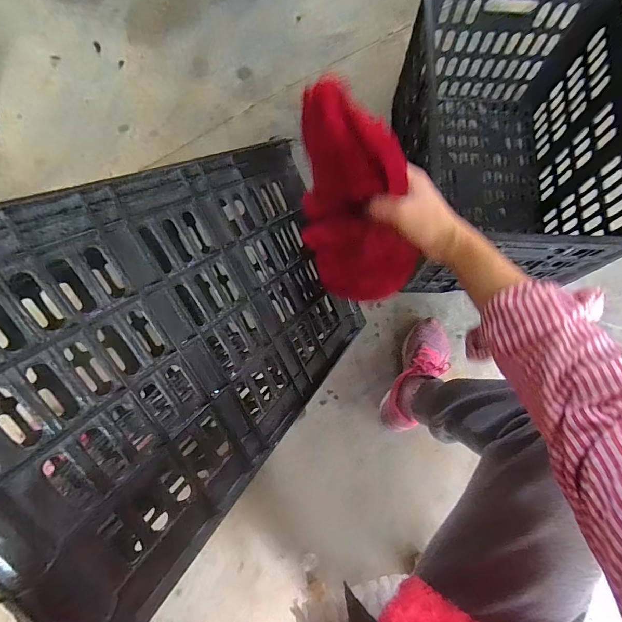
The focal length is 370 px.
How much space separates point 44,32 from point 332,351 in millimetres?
1137

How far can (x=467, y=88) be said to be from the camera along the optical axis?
845 mm

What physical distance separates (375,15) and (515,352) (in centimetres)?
105.4

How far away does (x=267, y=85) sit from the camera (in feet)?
3.02

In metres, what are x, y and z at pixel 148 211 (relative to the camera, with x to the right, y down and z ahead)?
(-0.140, -0.085, 0.330)

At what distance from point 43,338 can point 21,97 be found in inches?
40.00

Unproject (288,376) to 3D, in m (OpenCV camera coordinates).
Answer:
(-0.025, 0.078, 0.424)

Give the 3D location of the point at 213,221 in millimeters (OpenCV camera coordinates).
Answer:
(-98, -89, 383)

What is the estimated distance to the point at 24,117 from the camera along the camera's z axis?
93.0 cm

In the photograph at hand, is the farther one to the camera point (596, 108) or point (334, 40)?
point (334, 40)

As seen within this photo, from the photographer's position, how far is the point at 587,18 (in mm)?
671

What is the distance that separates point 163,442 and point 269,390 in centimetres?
12.8

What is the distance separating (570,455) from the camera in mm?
243

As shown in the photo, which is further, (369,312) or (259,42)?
(259,42)

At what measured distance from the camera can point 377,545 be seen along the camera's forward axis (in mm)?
680

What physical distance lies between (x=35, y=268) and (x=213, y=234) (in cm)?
16.0

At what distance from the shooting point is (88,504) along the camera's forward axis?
25.1 cm

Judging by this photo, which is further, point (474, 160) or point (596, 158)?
point (474, 160)

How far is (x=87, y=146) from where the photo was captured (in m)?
0.90

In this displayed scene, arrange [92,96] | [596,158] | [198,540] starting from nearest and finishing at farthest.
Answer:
[198,540], [596,158], [92,96]

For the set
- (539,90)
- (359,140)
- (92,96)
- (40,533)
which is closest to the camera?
(40,533)

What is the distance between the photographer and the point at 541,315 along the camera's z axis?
11.37 inches

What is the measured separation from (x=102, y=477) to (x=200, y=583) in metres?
0.59
